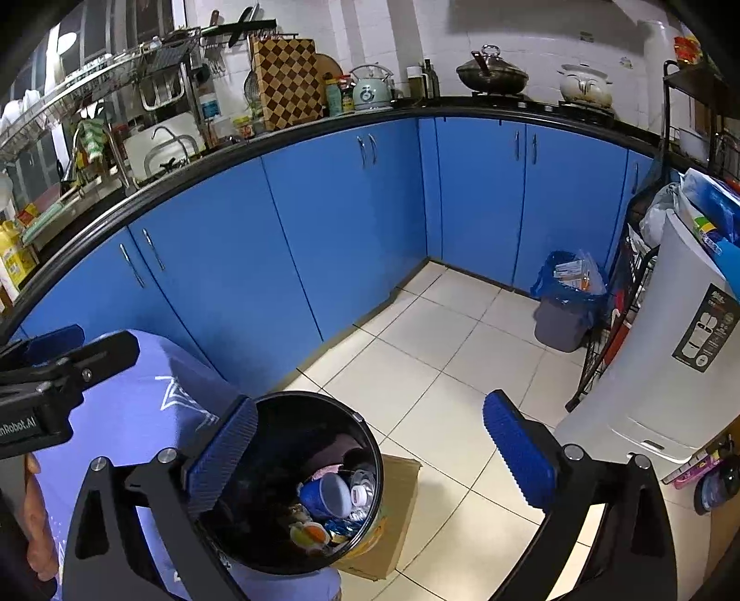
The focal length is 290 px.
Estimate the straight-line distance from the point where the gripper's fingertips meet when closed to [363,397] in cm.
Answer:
81.3

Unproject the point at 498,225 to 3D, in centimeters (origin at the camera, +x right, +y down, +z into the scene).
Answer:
(52.5, -35.9, 103.0)

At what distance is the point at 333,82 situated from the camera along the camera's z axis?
1.052m

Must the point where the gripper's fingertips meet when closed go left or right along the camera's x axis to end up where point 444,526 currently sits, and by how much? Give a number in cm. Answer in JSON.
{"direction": "right", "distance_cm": 19.3}

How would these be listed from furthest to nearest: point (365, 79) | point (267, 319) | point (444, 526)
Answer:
point (365, 79)
point (267, 319)
point (444, 526)

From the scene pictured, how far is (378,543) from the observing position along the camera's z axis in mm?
356

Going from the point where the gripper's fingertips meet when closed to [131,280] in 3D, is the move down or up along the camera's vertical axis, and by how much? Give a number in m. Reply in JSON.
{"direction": "up", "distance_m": 0.111}

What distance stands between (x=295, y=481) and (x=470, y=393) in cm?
62.7

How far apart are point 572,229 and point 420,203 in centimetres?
66.5

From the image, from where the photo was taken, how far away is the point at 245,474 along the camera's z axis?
1.139 ft

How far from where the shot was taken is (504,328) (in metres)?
1.032

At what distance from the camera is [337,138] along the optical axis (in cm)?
72.4

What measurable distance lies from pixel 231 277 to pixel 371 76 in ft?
3.845

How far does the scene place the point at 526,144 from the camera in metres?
0.736

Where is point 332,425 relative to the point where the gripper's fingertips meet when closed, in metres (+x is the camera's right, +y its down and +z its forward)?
(-0.050, 0.112, 0.229)

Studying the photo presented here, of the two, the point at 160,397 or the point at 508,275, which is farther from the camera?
the point at 508,275

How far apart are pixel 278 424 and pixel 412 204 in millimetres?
1054

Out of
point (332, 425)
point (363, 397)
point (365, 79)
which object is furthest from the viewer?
point (365, 79)

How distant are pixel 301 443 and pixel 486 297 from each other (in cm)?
103.1

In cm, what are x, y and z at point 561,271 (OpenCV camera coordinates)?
(65.2, -14.6, 79.6)

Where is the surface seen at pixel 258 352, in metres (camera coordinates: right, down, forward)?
(-0.345, 0.117, 0.832)

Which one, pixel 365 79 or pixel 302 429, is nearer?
pixel 302 429

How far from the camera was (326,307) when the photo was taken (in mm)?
991

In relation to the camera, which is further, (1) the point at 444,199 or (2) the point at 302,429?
(1) the point at 444,199

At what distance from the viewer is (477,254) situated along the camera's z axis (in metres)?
1.196

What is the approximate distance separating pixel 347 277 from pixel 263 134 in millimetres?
696

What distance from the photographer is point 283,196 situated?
696mm
